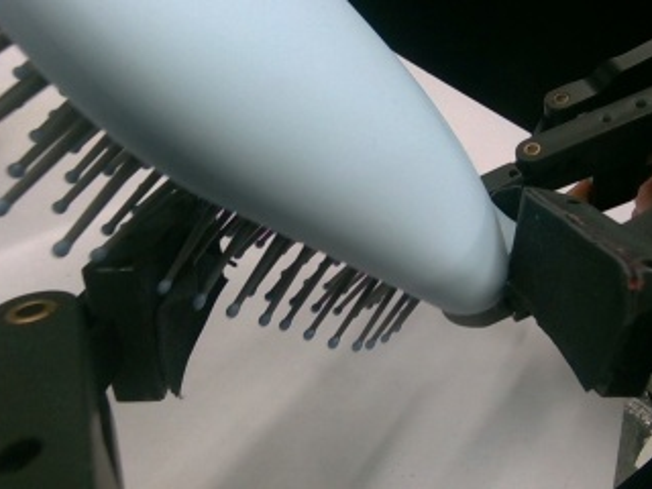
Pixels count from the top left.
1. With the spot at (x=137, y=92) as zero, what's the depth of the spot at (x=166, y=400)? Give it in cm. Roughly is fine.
around 11 centimeters
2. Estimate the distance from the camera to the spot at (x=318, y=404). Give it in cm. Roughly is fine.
around 17 centimeters
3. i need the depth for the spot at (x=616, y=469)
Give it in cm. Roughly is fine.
around 19 centimeters
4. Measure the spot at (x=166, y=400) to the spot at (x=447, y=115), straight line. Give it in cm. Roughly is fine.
around 34 centimeters
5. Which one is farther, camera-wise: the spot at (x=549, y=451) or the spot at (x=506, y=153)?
the spot at (x=506, y=153)
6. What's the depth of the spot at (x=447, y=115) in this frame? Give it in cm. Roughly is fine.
around 40 centimeters
